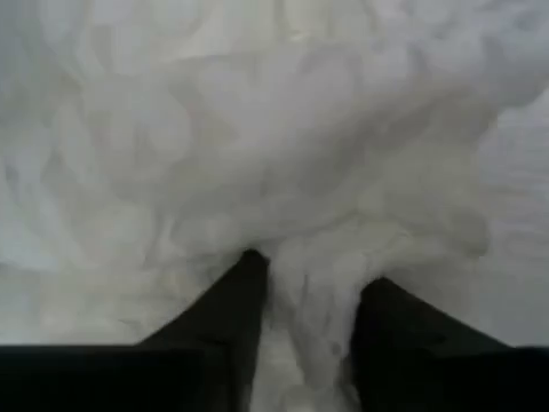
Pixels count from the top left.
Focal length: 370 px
| farther from camera (pixel <319, 316> vs pixel <15, 342>) | pixel <15, 342> |
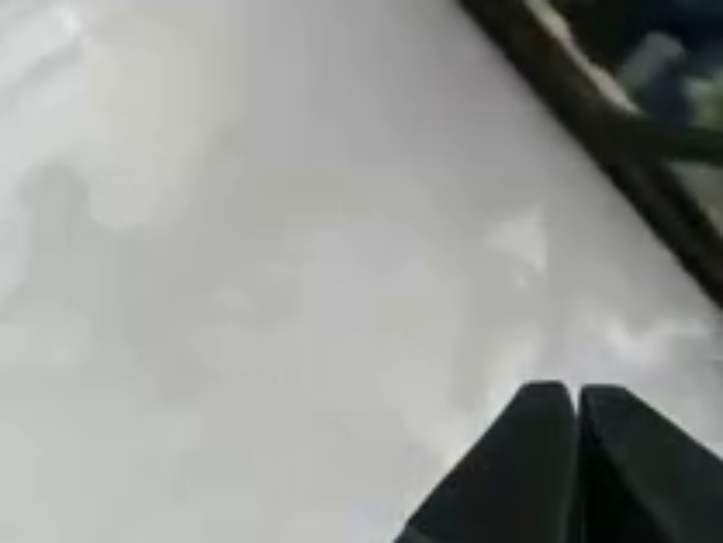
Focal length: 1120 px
| farther from camera (pixel <385, 5> vs pixel <46, 25>) | pixel <385, 5> |
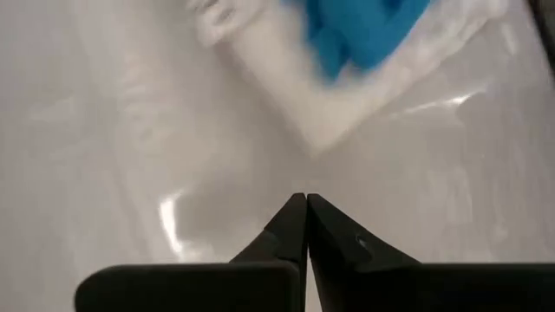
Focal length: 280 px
| farther from camera (pixel <408, 122> vs pixel <34, 166>) | pixel <408, 122> |
